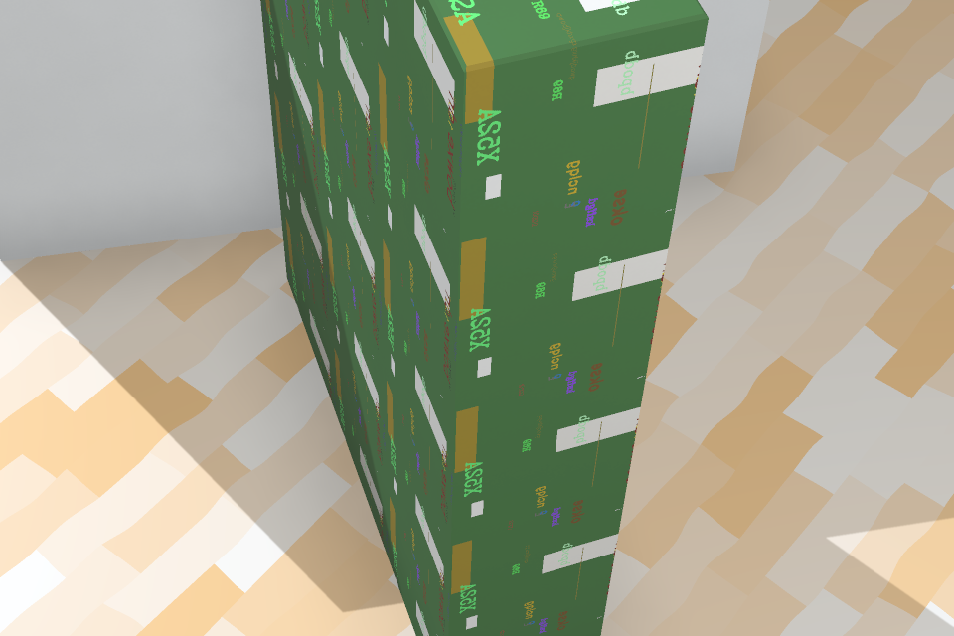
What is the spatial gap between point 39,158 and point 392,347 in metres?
0.215

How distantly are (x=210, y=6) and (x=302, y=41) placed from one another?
0.343ft

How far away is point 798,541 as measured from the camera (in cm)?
60.5

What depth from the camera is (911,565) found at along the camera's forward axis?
600 mm

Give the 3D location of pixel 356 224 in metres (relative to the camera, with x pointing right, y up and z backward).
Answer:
(-0.035, 0.027, -0.491)

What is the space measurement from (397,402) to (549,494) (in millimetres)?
58

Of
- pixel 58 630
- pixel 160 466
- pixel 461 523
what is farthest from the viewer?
pixel 160 466

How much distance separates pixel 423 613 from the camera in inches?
21.61

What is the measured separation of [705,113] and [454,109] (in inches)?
13.88

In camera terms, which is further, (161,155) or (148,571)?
(161,155)

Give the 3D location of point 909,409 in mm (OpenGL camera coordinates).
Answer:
(162, -34, -642)

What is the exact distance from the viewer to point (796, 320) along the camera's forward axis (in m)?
0.667

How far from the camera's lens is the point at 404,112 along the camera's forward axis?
1.289 ft

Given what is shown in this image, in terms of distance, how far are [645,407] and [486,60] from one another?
322 mm

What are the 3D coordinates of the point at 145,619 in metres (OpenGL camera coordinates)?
(-0.112, -0.102, -0.579)

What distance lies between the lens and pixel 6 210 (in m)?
0.653

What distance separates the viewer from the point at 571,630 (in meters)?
0.540

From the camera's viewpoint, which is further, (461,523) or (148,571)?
(148,571)

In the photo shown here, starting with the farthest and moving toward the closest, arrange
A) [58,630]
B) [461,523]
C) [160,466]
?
[160,466] > [58,630] > [461,523]

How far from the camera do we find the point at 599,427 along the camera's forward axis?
17.77 inches

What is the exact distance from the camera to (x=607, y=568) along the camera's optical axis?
51.5 centimetres

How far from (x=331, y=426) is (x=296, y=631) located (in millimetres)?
84

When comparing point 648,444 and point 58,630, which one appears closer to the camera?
point 58,630
